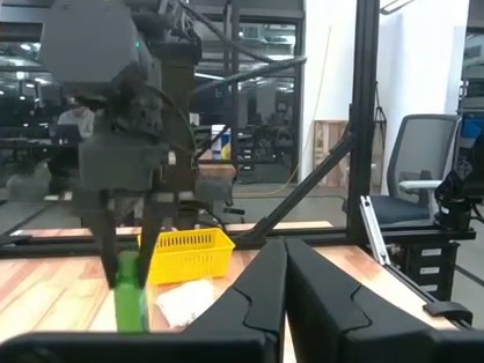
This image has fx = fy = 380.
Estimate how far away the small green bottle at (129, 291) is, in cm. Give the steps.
True size: about 2.5 cm
Opposite edges: (115, 293), (145, 290)
Size in pixels = sqrt((145 - 115)^2 + (293 - 290)^2) = 30 px
Depth = focal length * true size / size in pixels = 380 * 2.5 / 30 = 31.7 cm
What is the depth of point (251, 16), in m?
4.354
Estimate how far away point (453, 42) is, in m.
3.522
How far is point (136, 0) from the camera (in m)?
0.310
